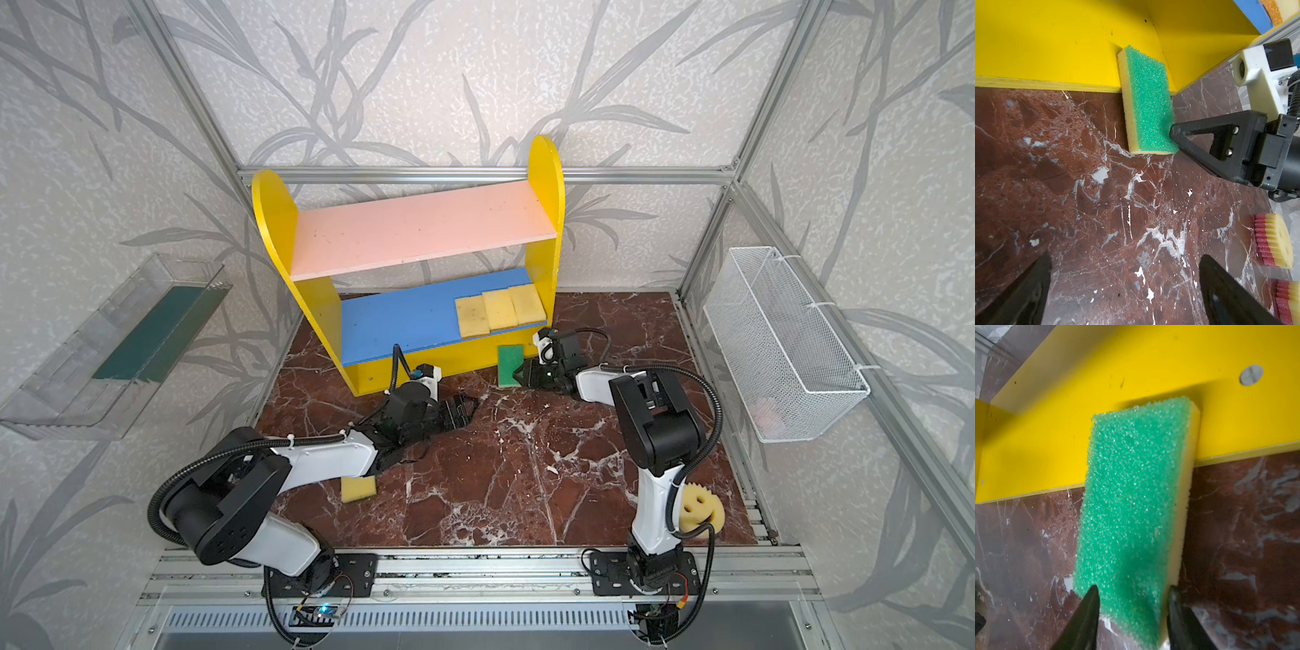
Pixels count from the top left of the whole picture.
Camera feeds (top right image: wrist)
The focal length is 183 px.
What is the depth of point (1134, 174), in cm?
21.4
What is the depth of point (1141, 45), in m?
0.268
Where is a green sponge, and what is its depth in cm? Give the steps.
Pixel: (1146, 104)
Endpoints: (1139, 51), (1154, 153)
Apparent span = √((1154 - 1139)² + (153 - 51)²) = 103 px
Physical span ≈ 11.9 cm
Distance = focal length × physical span / apparent span = 183 × 11.9 / 103 = 21.1 cm
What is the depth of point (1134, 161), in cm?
21.8
